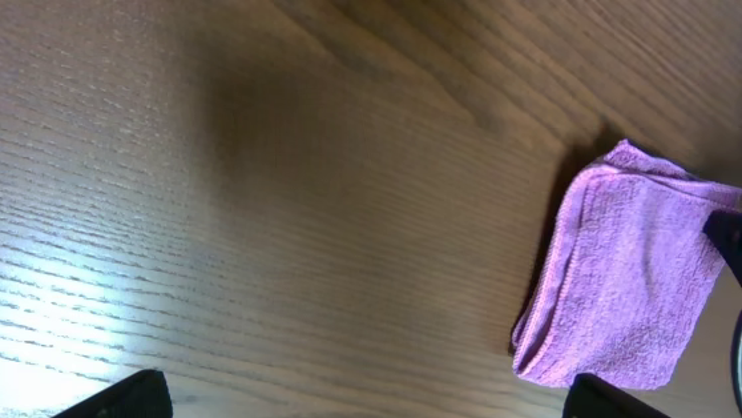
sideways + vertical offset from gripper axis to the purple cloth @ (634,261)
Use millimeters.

186 mm to the right; 69 mm down

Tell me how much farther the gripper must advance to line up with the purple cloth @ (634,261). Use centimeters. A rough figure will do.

19 cm

